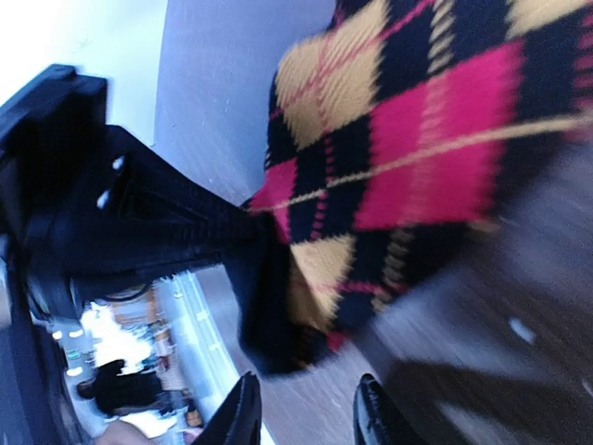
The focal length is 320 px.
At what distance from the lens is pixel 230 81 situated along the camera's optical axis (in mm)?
184

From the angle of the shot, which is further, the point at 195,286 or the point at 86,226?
the point at 195,286

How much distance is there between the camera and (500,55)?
5.2 centimetres

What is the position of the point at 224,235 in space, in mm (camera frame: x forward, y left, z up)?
(124, 31, -6)

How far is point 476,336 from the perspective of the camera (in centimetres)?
6.6

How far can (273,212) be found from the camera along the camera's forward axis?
0.132m

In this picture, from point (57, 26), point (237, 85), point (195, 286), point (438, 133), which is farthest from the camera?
point (57, 26)

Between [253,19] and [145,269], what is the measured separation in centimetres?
14.2

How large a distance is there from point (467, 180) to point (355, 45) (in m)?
0.053

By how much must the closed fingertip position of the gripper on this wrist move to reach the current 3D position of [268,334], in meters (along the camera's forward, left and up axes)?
(0.026, 0.015, 0.010)

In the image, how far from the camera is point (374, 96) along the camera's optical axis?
0.267ft

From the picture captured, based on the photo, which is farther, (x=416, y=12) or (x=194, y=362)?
(x=194, y=362)

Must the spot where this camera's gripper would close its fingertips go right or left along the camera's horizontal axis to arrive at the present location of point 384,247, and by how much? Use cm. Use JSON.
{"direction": "right", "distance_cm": 2.2}

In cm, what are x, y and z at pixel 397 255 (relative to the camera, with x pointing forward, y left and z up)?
(8.3, -2.6, -1.0)

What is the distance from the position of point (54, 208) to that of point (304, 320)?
10.0cm

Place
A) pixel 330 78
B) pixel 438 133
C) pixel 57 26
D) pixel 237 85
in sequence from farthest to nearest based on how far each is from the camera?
pixel 57 26
pixel 237 85
pixel 330 78
pixel 438 133

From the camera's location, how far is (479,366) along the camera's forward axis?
64mm

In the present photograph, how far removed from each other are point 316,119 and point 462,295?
7.2cm

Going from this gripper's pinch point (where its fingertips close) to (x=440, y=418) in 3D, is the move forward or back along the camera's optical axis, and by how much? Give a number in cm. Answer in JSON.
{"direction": "back", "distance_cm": 1.8}

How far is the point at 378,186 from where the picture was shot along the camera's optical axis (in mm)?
85

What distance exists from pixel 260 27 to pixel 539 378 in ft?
0.599

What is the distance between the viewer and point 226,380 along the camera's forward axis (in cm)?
26.7

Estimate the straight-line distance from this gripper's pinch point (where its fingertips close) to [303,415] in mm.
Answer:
75

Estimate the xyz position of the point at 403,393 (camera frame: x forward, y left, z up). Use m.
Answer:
(0.087, -0.033, -0.056)

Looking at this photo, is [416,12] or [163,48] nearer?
[416,12]

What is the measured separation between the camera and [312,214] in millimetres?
111

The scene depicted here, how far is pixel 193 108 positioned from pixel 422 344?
0.270 meters
